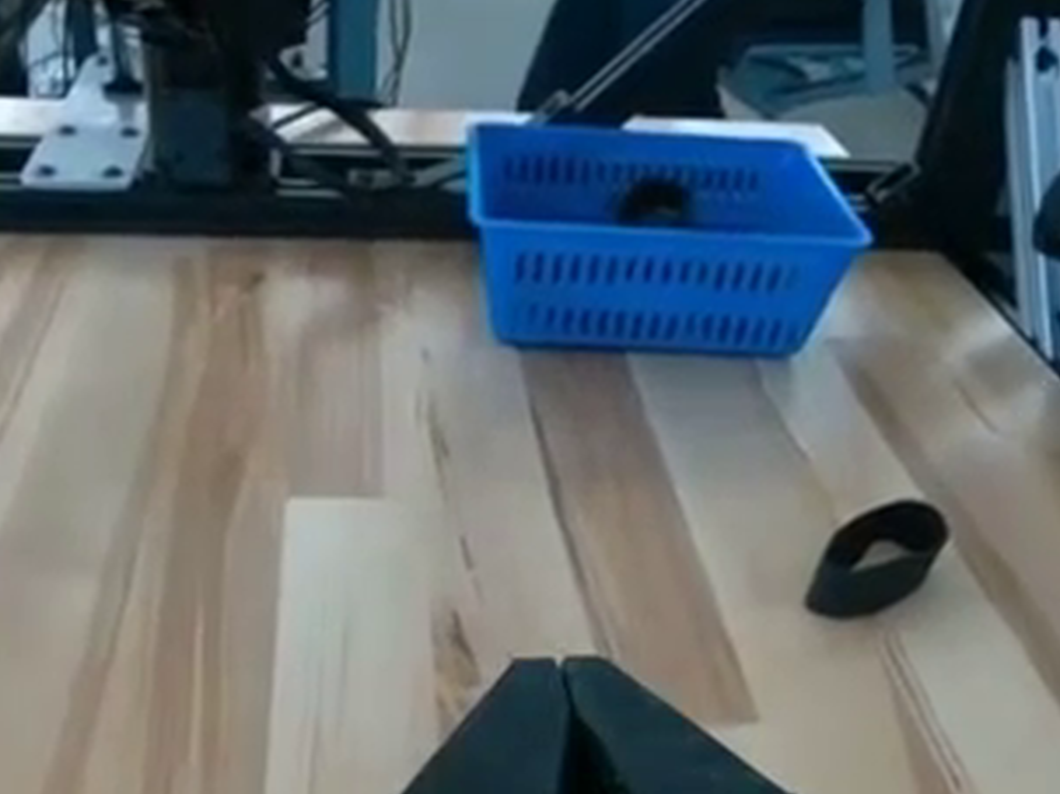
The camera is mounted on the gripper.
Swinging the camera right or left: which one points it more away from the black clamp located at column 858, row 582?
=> left
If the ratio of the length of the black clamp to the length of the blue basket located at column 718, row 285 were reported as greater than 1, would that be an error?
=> yes
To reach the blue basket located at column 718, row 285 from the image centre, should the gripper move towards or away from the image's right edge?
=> towards
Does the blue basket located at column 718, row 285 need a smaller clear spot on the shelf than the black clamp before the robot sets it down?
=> no
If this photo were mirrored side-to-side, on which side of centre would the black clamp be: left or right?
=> left
